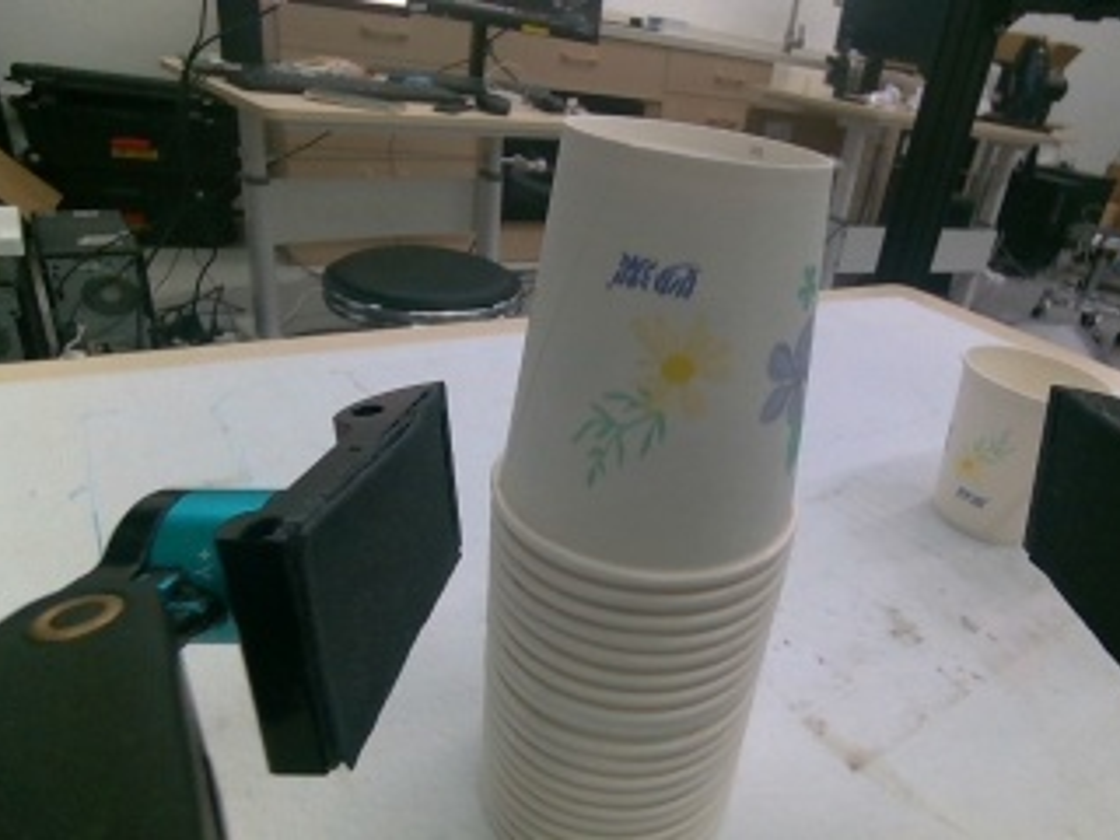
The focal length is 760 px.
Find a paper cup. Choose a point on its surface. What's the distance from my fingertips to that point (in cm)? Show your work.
Where the fingertips would meet: pixel (740, 469), depth ≈ 11.4 cm
Paper cup: pixel (652, 446), depth ≈ 14.3 cm
Ahead = object depth - fingertip depth = 14.3 - 11.4 = 2.9 cm
Right of the fingertips ≈ -1.4 cm
Down from the fingertips ≈ -0.2 cm
Total distance = sqrt(ahead^2 + right^2 + down^2) = sqrt(2.9^2 + (-1.4)^2 + (-0.2)^2) = 3.2 cm
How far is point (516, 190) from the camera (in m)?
2.71
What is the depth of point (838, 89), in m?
2.56
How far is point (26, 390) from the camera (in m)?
0.36
